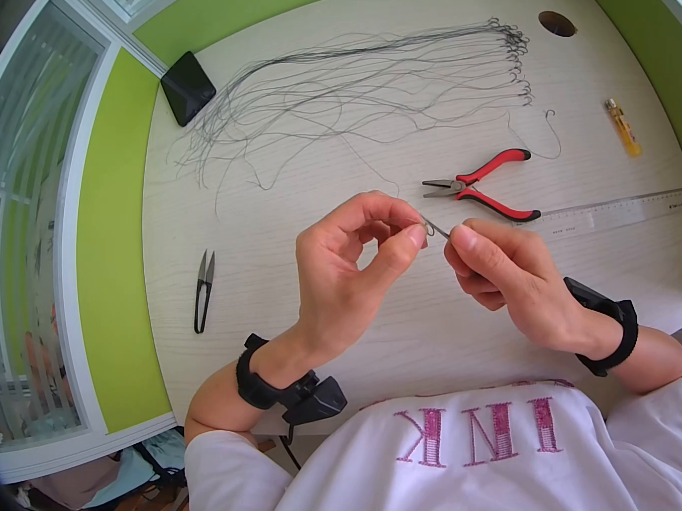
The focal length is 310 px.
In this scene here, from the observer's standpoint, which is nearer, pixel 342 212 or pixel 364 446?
pixel 342 212

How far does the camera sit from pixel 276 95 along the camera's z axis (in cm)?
36.3

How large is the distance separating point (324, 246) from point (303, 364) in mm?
87

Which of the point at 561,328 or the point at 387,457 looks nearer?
the point at 561,328

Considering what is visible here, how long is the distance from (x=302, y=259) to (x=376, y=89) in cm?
25.0

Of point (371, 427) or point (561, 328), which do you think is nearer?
point (561, 328)

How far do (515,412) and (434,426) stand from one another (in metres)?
0.066

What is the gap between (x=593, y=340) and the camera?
153 mm

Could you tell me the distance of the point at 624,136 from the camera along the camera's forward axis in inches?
9.14

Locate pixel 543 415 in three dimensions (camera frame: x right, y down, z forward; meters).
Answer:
(0.147, 0.129, 0.177)

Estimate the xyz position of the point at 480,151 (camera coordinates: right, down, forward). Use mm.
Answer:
(142, -110, 286)

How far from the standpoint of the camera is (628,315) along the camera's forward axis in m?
0.165

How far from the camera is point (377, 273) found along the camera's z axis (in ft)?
0.536

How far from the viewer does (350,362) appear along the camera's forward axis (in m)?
0.312

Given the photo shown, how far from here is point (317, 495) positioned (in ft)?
0.561

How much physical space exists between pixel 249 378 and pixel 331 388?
0.240ft

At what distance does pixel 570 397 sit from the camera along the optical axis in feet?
0.618

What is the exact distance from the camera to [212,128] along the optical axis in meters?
0.387

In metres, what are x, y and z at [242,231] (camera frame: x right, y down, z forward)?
(-0.118, -0.027, 0.354)

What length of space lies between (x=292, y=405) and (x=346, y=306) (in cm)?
14.8

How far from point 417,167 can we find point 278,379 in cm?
24.0
